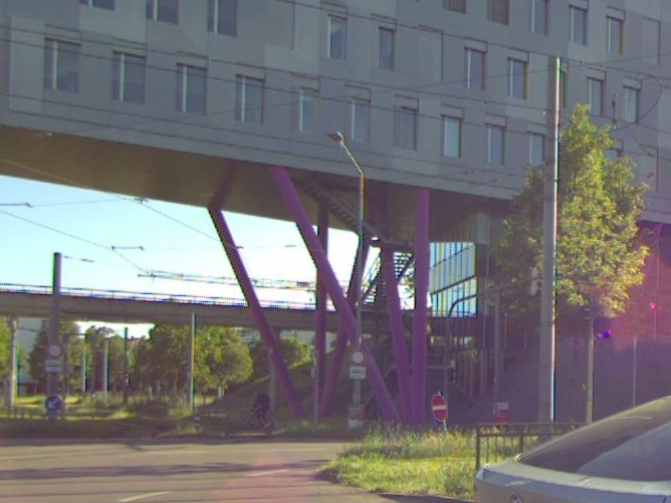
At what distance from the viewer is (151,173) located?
178ft

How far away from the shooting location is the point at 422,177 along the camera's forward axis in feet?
171

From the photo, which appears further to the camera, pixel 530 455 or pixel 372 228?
pixel 372 228

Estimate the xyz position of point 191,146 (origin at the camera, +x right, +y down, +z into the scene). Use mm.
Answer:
(-6273, -4471, 47611)

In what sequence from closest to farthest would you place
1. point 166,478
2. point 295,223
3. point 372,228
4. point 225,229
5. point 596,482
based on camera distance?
1. point 596,482
2. point 166,478
3. point 295,223
4. point 372,228
5. point 225,229

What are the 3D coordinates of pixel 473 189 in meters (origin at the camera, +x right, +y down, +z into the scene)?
(7.44, -3.21, 53.18)

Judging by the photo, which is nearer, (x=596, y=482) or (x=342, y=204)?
(x=596, y=482)

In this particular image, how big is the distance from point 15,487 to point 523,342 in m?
45.6

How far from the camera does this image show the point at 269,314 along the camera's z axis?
70.8 m

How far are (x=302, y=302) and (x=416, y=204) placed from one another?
21.6 meters

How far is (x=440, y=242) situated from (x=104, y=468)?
47506 millimetres

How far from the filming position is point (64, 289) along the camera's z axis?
216 ft

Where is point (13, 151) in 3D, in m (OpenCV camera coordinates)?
(-14.69, -4.29, 50.64)

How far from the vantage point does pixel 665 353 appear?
5746cm

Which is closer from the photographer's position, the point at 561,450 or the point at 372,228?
the point at 561,450

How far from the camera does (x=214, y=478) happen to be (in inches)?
577

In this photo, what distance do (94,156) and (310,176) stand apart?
10174 millimetres

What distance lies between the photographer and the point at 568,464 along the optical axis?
10.3 ft

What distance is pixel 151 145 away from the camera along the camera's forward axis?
47874 millimetres

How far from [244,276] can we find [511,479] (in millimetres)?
58555

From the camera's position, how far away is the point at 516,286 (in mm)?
40670

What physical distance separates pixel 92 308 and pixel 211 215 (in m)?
10.9

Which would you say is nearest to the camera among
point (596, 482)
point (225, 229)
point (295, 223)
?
point (596, 482)
